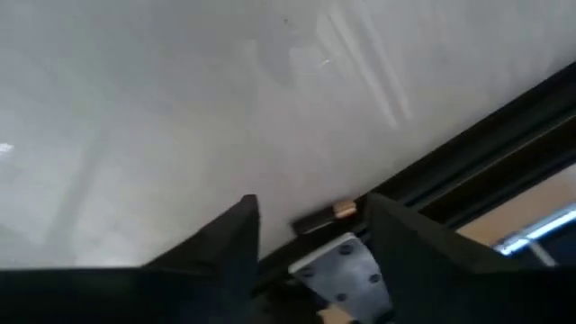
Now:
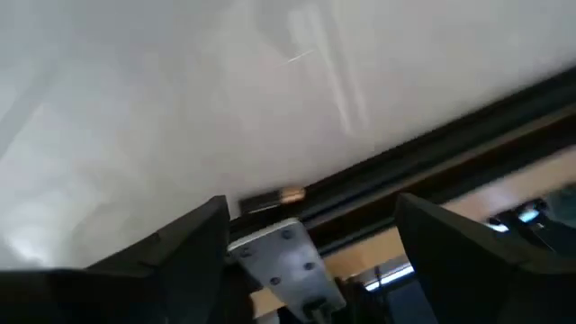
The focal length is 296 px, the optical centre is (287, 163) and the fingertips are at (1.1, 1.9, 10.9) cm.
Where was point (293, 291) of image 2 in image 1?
[362, 305]
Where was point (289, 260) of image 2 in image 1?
[352, 275]
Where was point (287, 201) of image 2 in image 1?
[342, 215]
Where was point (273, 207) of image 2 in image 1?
[327, 224]
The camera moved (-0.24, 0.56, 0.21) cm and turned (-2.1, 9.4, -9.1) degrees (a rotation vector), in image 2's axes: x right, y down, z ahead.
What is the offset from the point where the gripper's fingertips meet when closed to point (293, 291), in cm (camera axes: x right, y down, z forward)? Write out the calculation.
In image 1: (362, 305)
Lens distortion: small
With the camera's turn undone = (362, 305) rotated by (2.1, -9.4, 9.1) degrees = (290, 295)
Parallax in y = 295 − 291 = 4 px, too small to triangulate
Depth by eye ≈ 26.7 cm
Right of the camera = (x − centre x) × depth / focal length = (293 − 287) × 26.7 / 296 = 0.5 cm
Down from the camera = (y − centre y) × depth / focal length = (291 − 163) × 26.7 / 296 = 11.5 cm
Offset = (right, down, depth) − fingertips = (0.5, 11.5, 26.7) − (1.1, 1.9, 10.9) = (-0.6, 9.6, 15.8) cm
Would closing now pinch that exact spot? no
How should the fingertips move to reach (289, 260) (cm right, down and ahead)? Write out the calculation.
In image 1: (352, 275)
Lens distortion: small
With the camera's turn undone = (352, 275) rotated by (2.1, -9.4, 9.1) degrees = (285, 266)
Parallax in y = 266 − 260 = 6 px, too small to triangulate
Depth by eye ≈ 23.1 cm
Right of the camera = (x − centre x) × depth / focal length = (289 − 287) × 23.1 / 296 = 0.2 cm
Down from the camera = (y − centre y) × depth / focal length = (260 − 163) × 23.1 / 296 = 7.6 cm
Offset = (right, down, depth) − fingertips = (0.2, 7.6, 23.1) − (1.1, 1.9, 10.9) = (-0.9, 5.7, 12.2) cm
Would closing now pinch that exact spot? no
